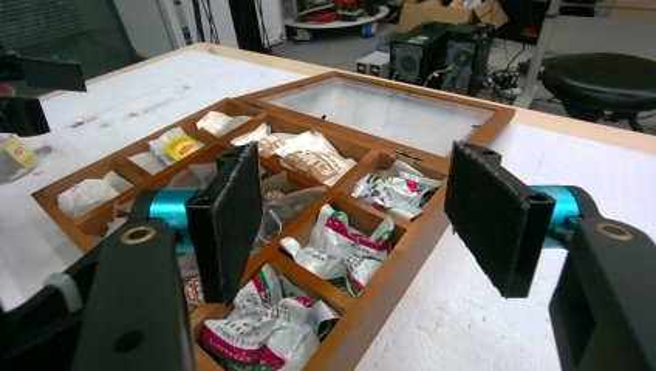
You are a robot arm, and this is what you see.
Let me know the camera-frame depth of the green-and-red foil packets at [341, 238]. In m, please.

The green-and-red foil packets at [341, 238] sits about 0.207 m away.

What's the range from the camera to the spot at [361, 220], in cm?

22.0 cm or so.

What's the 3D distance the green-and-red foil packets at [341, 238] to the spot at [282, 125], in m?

About 0.156 m apart.

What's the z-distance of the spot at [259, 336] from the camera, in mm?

Somewhere near 159 mm.

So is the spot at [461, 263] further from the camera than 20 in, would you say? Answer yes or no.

no

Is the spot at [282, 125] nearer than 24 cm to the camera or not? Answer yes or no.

no

